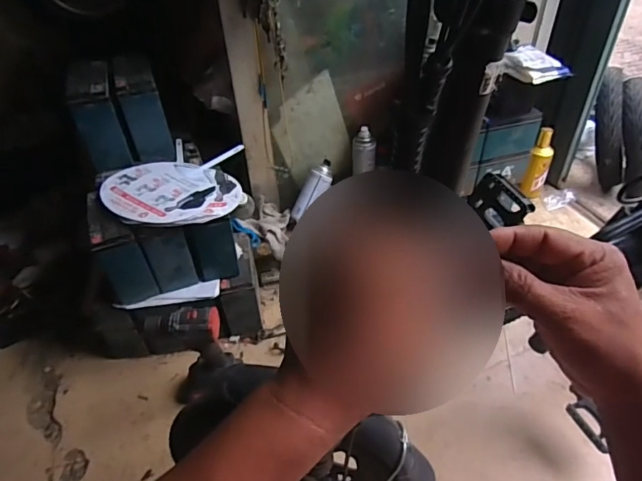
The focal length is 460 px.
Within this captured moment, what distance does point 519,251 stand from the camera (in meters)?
0.312

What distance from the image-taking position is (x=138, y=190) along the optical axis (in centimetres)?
93.1

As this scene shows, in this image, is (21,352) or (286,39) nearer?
(286,39)

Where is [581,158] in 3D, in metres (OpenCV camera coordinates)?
(0.943, -0.297, 1.613)

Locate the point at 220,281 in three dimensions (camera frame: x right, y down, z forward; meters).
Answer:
(-0.210, 0.086, 0.982)

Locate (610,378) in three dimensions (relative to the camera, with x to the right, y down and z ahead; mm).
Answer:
(184, 88, 284)

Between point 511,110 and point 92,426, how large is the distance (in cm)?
111.1

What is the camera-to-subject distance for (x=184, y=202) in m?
0.897

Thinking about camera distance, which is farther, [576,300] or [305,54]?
[305,54]

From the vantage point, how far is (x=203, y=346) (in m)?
0.890

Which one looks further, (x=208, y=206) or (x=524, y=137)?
(x=524, y=137)

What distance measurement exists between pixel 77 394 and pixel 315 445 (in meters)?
0.929

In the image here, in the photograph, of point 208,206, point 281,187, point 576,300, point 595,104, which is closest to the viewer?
point 576,300

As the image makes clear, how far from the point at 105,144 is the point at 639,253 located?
99.5 centimetres

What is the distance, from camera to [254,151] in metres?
1.096

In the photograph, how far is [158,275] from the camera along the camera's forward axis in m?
0.918

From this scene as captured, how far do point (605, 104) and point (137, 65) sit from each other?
126.6 cm

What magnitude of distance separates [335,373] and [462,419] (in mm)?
752

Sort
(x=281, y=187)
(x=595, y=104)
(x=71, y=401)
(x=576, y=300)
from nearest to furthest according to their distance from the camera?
(x=576, y=300), (x=71, y=401), (x=281, y=187), (x=595, y=104)

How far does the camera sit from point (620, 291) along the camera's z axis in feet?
0.948

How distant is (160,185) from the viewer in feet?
3.090

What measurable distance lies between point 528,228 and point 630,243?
0.454 metres

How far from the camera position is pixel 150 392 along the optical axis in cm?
98.4
